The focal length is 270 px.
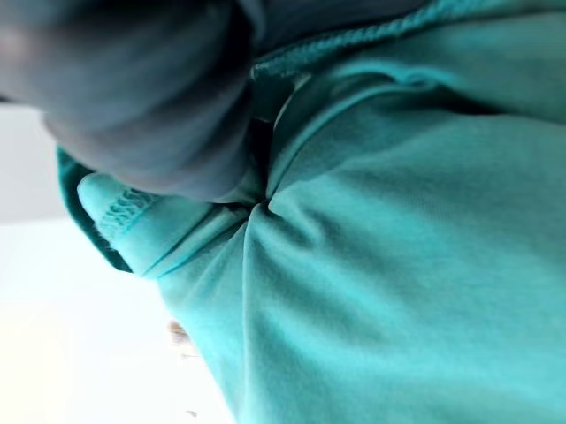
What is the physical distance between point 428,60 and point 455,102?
0.062 ft

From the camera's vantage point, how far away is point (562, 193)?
78mm

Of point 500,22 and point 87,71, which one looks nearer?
point 87,71

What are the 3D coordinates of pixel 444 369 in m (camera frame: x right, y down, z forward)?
(0.052, 0.046, 0.082)

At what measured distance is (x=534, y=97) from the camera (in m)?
0.09

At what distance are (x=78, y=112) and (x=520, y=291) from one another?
13.0 cm

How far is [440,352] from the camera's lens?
82 mm

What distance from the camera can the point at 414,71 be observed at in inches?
3.86

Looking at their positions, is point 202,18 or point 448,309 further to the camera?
point 448,309

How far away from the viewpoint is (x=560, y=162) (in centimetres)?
8.0

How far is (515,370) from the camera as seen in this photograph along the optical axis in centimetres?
7.5

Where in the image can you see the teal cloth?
(398, 266)

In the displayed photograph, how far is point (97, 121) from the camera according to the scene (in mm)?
71

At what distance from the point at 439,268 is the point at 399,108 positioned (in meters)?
0.06

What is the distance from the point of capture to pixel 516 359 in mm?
75

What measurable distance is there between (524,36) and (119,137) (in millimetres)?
135

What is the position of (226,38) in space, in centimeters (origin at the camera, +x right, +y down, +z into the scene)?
(-1.2, -4.6, 6.7)

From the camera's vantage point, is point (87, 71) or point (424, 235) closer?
point (87, 71)
